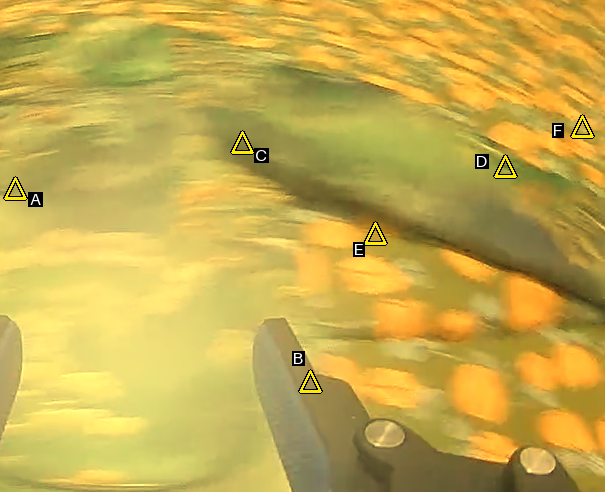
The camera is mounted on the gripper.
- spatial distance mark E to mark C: 0.120 meters
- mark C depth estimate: 0.404 meters
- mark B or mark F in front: mark B
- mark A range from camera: 0.339 meters
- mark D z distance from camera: 0.433 meters
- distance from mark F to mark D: 0.225 meters
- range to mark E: 0.389 meters
